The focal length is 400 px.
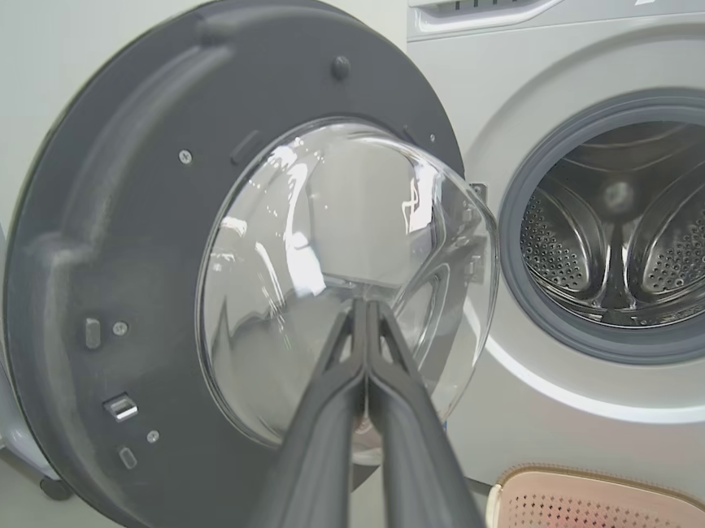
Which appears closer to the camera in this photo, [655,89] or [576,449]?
[655,89]

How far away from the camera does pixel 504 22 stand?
41.0 centimetres

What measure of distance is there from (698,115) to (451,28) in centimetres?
26.7

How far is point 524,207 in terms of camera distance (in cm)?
48.1

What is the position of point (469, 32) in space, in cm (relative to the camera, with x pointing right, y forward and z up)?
(12.8, 43.0, 25.2)

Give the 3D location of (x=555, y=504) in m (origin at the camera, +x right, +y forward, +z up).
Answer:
(0.279, 0.522, -0.330)

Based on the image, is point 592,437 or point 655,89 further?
point 592,437

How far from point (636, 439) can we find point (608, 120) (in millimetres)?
400

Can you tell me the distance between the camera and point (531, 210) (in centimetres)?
50.2

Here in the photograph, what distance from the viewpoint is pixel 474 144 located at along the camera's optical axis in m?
0.467

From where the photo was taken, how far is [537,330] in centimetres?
52.5

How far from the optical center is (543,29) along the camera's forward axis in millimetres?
393

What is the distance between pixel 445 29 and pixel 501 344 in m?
0.402

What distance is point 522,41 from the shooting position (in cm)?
40.5

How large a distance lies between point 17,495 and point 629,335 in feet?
2.979

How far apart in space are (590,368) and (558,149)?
285 millimetres

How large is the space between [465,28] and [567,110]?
14.2 cm

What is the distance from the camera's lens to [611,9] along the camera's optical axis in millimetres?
360

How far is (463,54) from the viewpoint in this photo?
437mm

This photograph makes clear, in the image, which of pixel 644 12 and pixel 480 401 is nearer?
pixel 644 12

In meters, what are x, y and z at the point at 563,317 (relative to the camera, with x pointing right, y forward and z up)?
(0.275, 0.504, -0.069)
